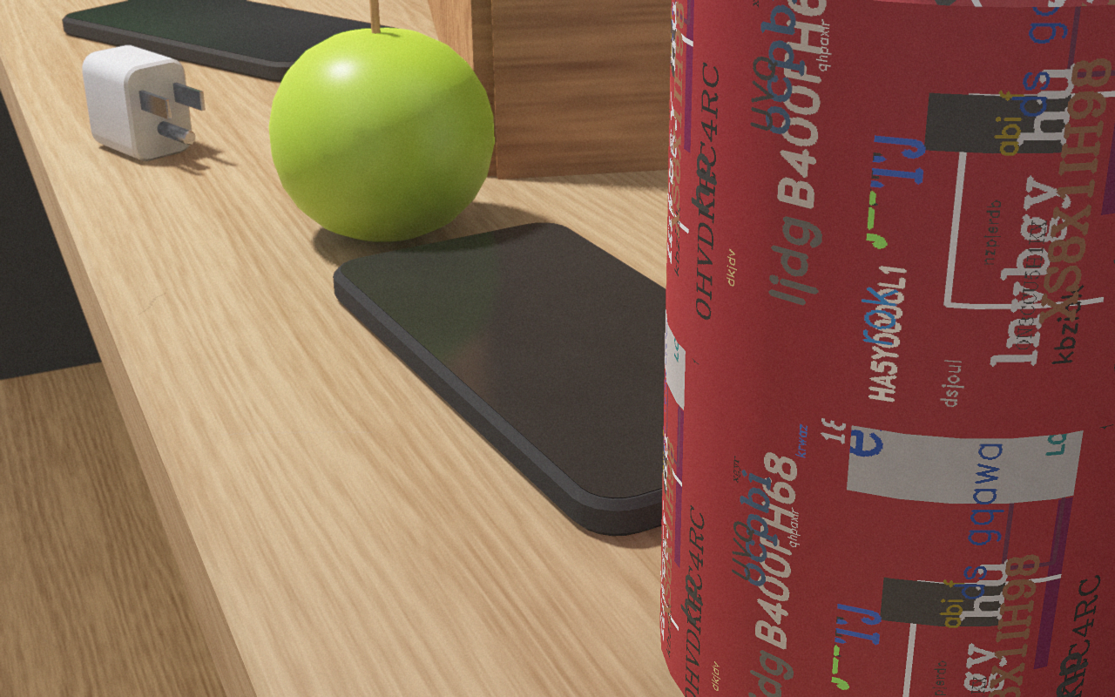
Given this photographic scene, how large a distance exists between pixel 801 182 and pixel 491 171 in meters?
0.306

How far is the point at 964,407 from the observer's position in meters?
0.186

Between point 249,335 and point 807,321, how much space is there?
0.214m

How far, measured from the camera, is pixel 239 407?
33.8 cm

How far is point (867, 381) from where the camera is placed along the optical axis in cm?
18.8

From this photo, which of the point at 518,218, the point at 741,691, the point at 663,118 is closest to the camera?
the point at 741,691

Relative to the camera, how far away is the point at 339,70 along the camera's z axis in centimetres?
39.9

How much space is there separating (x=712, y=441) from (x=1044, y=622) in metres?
0.050

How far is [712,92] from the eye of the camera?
0.625 feet

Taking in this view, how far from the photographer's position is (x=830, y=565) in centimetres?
20.1

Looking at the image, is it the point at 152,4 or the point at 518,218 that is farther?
the point at 152,4

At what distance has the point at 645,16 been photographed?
0.464 metres

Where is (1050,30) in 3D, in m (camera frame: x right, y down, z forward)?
(0.054, -0.035, 0.166)

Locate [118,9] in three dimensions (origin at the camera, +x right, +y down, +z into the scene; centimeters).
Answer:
(-19.8, -15.3, 67.6)

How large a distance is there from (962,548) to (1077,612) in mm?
22

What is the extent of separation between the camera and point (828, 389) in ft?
0.626

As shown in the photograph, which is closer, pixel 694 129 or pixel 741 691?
pixel 694 129
